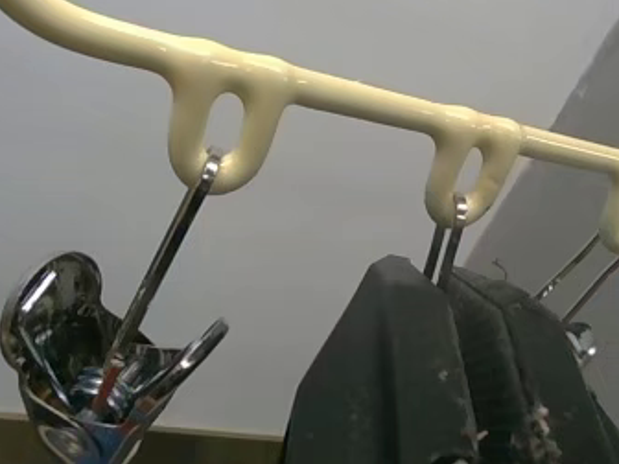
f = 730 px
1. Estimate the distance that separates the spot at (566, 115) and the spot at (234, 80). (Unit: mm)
961 mm.
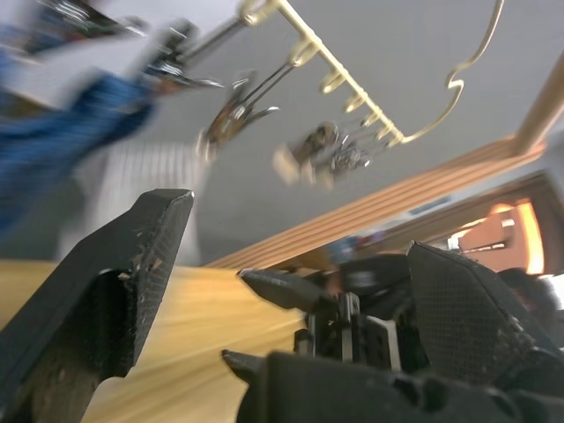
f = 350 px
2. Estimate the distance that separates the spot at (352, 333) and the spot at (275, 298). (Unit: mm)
46 mm.
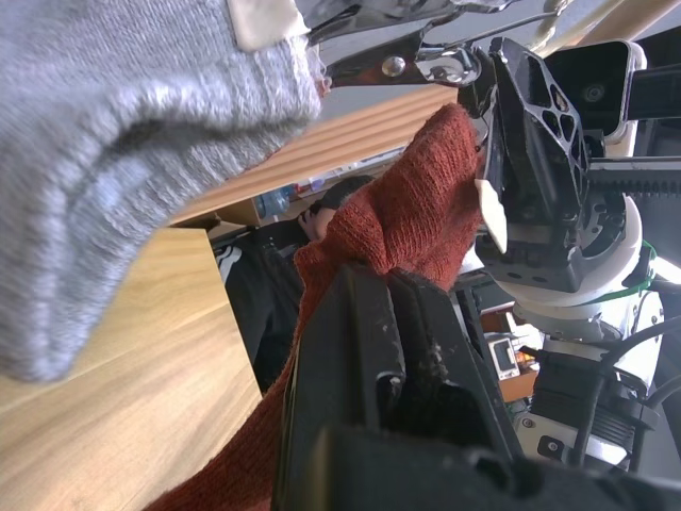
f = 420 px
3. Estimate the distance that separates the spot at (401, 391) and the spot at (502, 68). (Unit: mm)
89 mm.
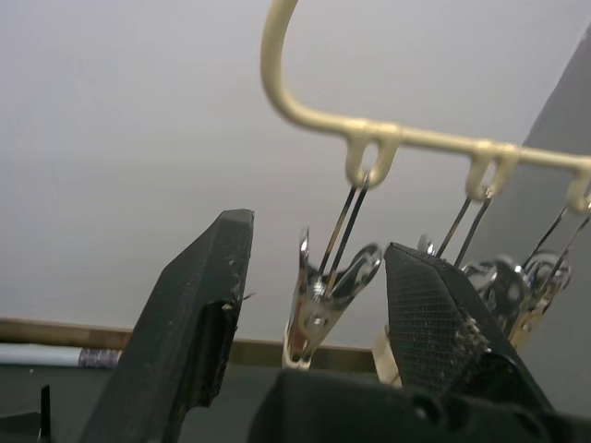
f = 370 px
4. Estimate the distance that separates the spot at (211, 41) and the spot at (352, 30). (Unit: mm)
201 mm.
